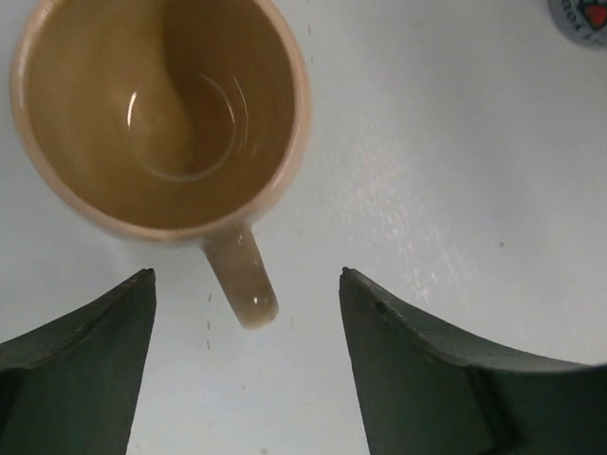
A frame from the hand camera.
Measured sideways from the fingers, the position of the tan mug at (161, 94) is 4 centimetres to the left.
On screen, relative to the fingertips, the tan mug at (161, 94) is higher.
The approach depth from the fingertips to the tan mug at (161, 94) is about 10 centimetres.
